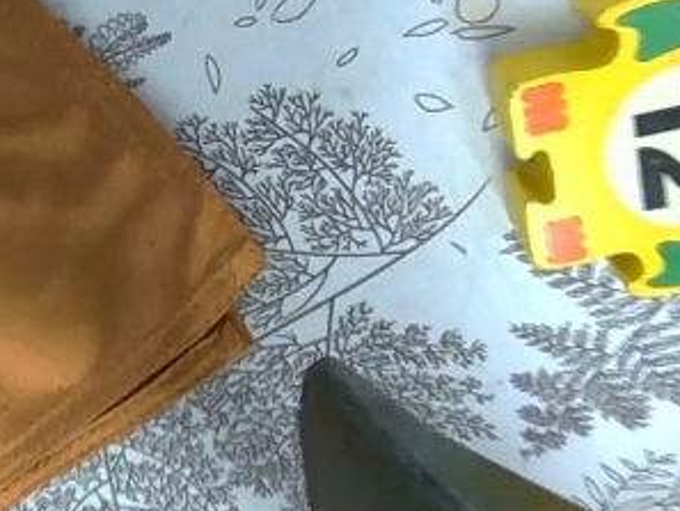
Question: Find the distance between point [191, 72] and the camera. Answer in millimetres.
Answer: 191

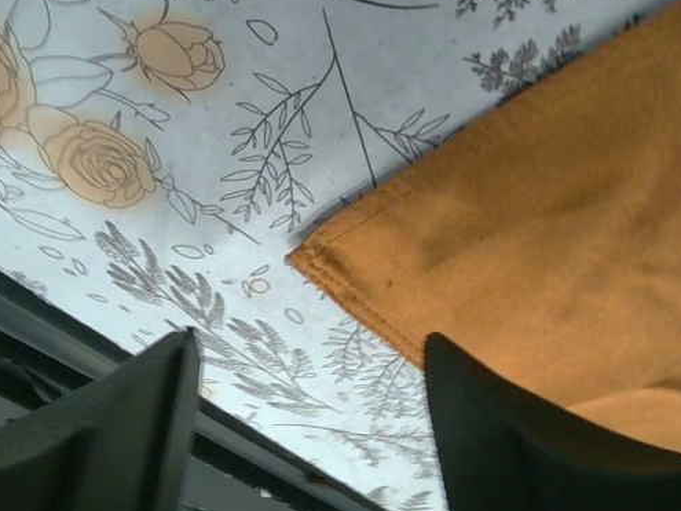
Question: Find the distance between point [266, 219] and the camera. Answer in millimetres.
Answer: 159

